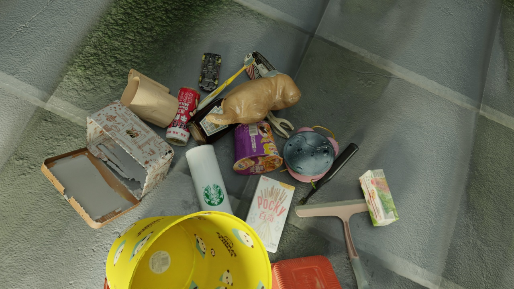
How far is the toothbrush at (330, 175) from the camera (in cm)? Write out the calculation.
Edges: (356, 144), (301, 204)
Physical size across the view ≈ 19.6 cm
Size in pixels = √((356 − 301)² + (204 − 144)²) = 81 px
Focal length ≈ 370 px
Depth = focal length × physical size / size in pixels = 370 × 19.6 / 81 = 89.5 cm
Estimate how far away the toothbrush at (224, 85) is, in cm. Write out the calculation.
Edges: (196, 109), (253, 57)
Physical size across the view ≈ 18.8 cm
Size in pixels = √((253 − 196)² + (109 − 57)²) = 77 px
Depth = focal length × physical size / size in pixels = 370 × 18.8 / 77 = 90.3 cm
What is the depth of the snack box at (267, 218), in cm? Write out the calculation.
Edges: (287, 184), (267, 251)
Physical size across the view ≈ 15.9 cm
Size in pixels = √((287 − 267)² + (251 − 184)²) = 70 px
Depth = focal length × physical size / size in pixels = 370 × 15.9 / 70 = 84.0 cm
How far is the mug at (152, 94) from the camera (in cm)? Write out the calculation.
Edges: (125, 87), (175, 115)
Physical size across the view ≈ 13.1 cm
Size in pixels = √((175 − 125)² + (115 − 87)²) = 57 px
Depth = focal length × physical size / size in pixels = 370 × 13.1 / 57 = 85.0 cm
